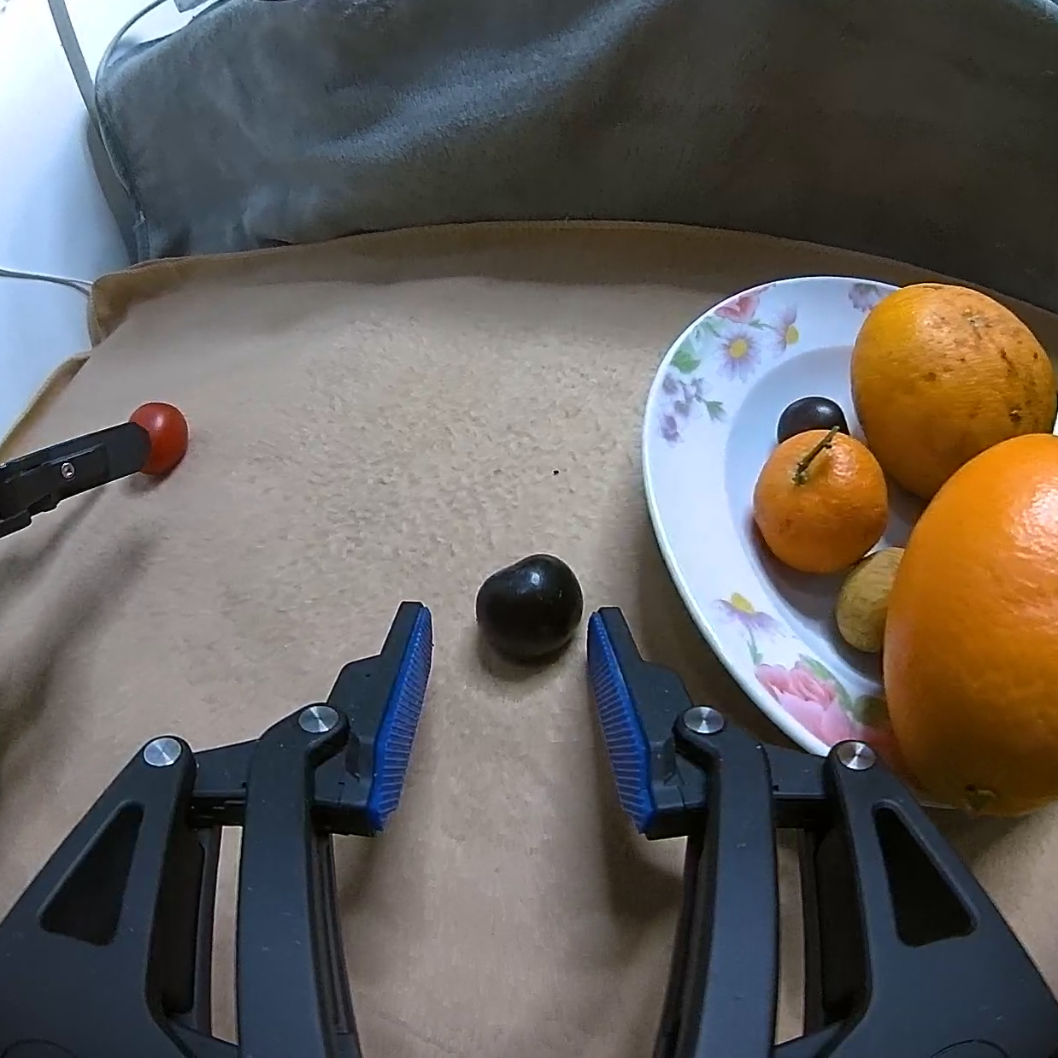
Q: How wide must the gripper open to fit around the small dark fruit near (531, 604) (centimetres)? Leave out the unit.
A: 2.6
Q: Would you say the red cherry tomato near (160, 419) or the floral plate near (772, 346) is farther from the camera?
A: red cherry tomato
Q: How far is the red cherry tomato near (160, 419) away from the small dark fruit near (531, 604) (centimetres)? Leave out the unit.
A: 18.3
